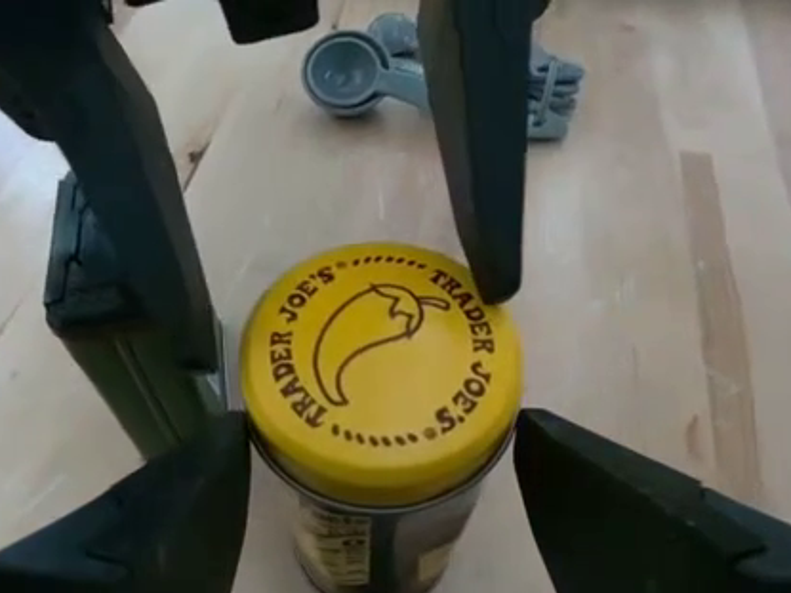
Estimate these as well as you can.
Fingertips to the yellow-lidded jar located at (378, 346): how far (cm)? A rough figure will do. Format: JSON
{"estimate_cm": 2}
